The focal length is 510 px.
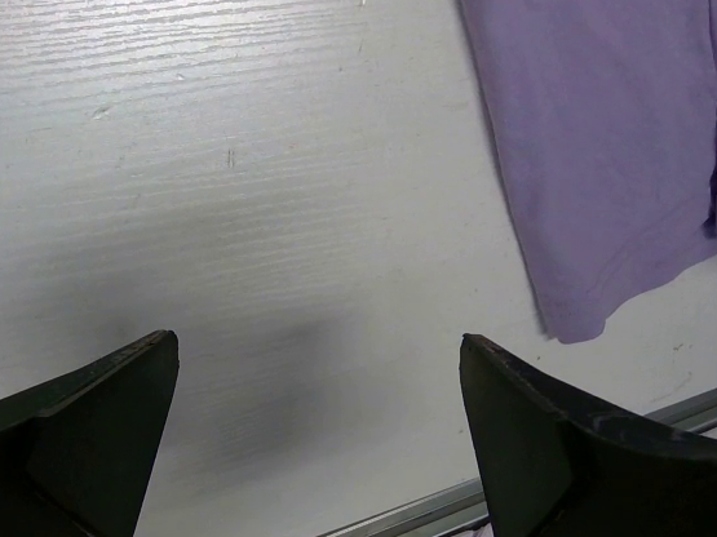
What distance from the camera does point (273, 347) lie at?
0.229 meters

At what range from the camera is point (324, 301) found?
0.232 meters

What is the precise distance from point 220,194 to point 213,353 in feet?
0.228

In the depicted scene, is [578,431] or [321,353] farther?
[321,353]

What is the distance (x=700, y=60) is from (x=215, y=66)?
9.82 inches

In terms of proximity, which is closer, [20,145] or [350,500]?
[20,145]

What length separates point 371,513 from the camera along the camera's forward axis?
0.906 ft

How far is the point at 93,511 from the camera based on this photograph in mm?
97

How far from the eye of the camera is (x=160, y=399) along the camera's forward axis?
0.442 feet

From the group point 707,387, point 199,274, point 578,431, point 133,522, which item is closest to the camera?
point 578,431

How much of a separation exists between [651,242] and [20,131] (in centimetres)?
31.3

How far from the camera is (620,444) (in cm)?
7.0

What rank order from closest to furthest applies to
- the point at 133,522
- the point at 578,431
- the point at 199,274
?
1. the point at 578,431
2. the point at 133,522
3. the point at 199,274

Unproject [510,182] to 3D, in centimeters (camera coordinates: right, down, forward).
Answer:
(7.3, -4.1, 25.0)

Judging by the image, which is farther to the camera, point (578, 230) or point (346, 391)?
point (578, 230)

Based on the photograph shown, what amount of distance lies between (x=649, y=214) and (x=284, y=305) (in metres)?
0.211

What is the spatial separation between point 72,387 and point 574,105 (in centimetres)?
24.8

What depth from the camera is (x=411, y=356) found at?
258 millimetres

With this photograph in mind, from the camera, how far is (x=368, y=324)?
0.800 feet

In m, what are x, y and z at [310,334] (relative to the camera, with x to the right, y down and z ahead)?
(-0.022, 0.031, 0.234)

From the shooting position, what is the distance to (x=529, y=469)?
0.096 metres

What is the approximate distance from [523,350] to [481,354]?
16.8cm

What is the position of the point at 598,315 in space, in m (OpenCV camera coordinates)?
(0.129, 0.025, 0.276)
